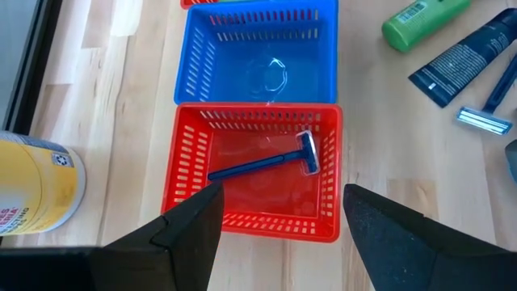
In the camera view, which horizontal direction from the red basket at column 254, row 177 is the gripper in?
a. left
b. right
b
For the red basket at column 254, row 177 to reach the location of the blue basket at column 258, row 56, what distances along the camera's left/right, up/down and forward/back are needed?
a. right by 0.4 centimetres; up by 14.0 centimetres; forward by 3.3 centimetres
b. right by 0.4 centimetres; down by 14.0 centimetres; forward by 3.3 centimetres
a
